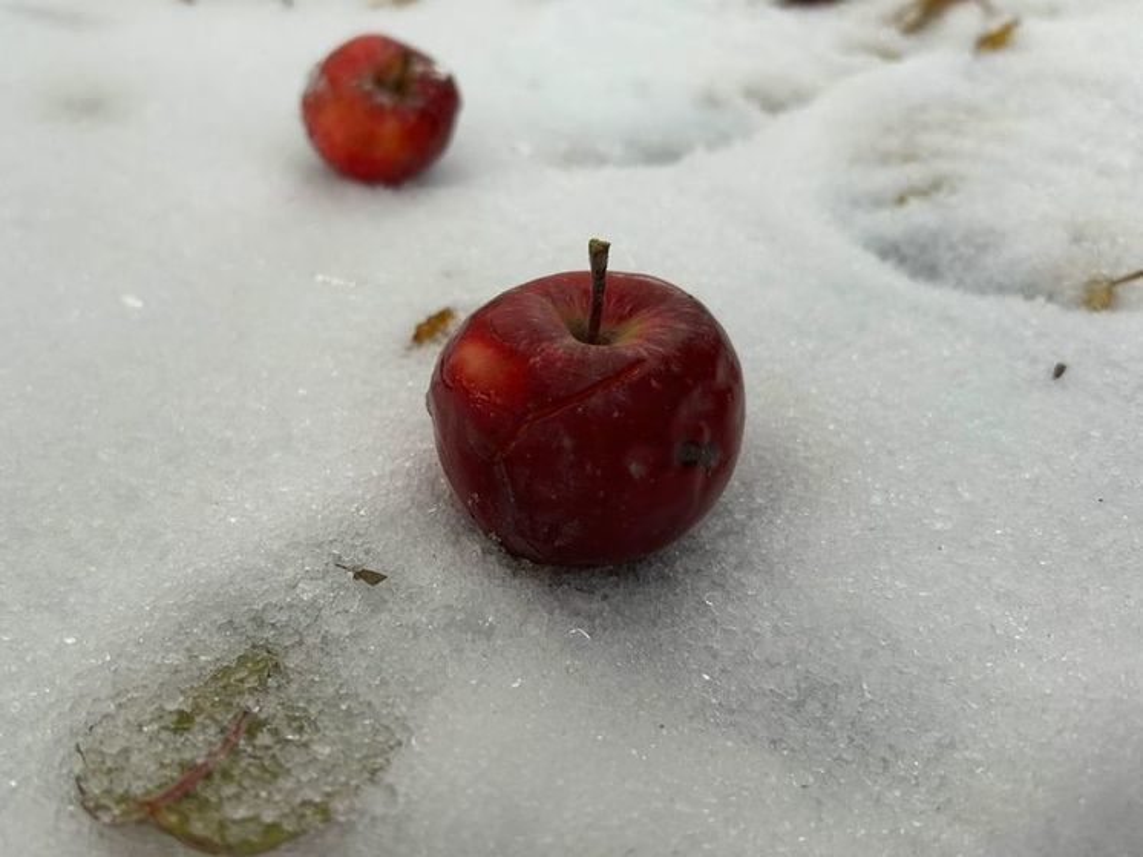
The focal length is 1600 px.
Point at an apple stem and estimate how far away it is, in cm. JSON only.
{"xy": [596, 285], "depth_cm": 29.7}
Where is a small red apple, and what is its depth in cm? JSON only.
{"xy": [587, 416], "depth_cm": 28.3}
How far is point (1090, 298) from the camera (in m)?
0.376
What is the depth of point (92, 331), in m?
0.365
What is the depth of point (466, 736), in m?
0.279
